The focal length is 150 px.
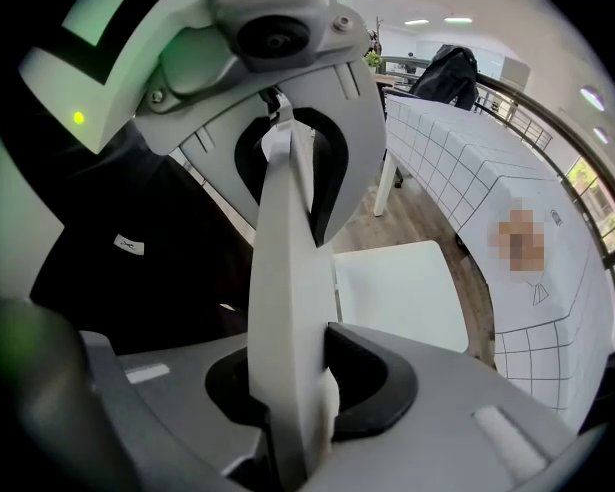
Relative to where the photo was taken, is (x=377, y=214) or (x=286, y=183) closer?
(x=286, y=183)

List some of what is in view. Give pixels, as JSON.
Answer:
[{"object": "seat", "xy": [397, 289]}]

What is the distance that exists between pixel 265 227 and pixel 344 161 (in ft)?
0.170

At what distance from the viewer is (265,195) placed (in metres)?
0.092

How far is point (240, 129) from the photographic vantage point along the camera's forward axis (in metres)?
0.053

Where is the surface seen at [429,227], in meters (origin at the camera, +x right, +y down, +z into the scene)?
(0.887, -0.139, 0.911)

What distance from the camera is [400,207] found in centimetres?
102.3

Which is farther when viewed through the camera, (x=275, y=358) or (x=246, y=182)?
(x=246, y=182)

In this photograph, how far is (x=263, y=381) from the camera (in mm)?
43

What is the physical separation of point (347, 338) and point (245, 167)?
0.367 ft

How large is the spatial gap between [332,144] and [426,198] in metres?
1.420

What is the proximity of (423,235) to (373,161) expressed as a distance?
113.6 cm

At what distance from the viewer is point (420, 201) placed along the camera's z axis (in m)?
1.022

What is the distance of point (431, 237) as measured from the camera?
34.51 inches

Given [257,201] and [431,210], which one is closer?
[257,201]

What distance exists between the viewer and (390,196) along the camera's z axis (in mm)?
1083

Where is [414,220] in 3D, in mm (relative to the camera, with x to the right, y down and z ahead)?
(782, -191, 955)

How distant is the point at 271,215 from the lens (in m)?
0.082
